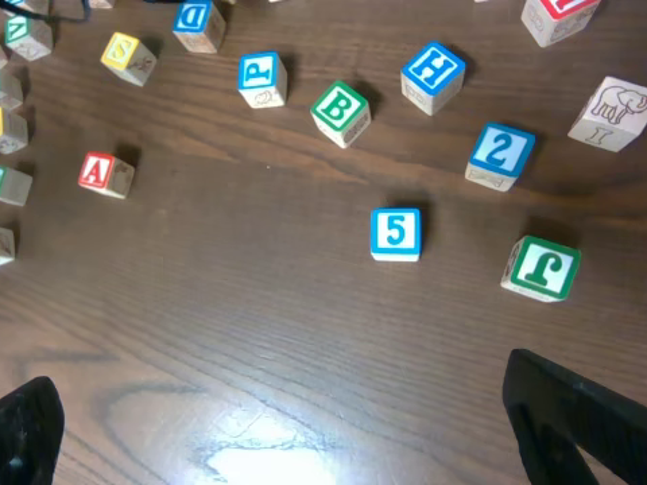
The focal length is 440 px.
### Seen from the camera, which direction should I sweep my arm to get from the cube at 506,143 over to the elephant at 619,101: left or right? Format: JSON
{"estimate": "right"}

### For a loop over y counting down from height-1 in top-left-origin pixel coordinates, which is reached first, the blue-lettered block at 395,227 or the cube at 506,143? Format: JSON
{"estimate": "the blue-lettered block"}

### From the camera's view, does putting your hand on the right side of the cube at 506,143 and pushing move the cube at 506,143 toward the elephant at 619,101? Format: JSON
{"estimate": "no"}

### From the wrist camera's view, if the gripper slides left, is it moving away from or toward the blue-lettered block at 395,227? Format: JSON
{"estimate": "away from"}

